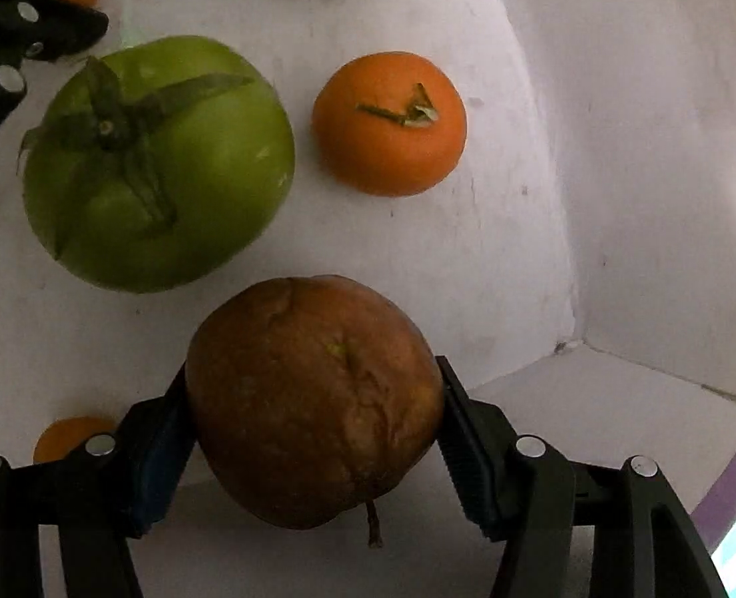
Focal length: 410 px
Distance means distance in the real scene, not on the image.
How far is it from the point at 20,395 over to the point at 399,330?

approximately 136 mm

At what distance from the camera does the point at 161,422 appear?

approximately 79 mm

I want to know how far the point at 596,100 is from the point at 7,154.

approximately 206 mm

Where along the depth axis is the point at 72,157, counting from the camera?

approximately 62 mm

